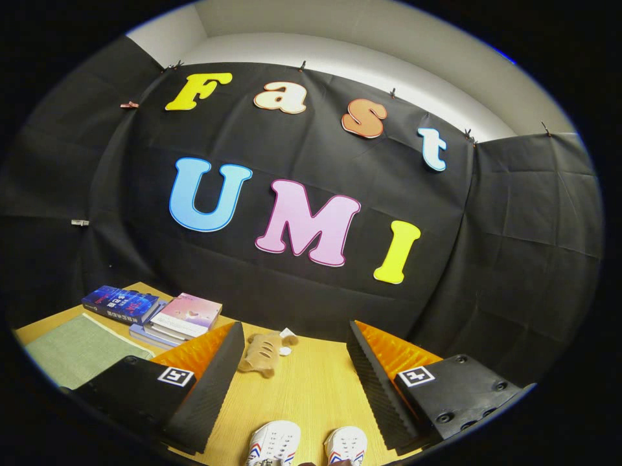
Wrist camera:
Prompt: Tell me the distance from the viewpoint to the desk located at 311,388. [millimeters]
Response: 429 millimeters

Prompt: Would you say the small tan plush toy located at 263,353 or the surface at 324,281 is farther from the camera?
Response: The surface at 324,281

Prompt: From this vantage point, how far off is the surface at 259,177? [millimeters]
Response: 820 millimeters

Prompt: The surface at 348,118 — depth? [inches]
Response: 34.1 inches

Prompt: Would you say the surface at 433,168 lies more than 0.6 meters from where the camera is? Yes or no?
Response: Yes

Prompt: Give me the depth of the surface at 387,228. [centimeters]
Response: 89.7 centimeters

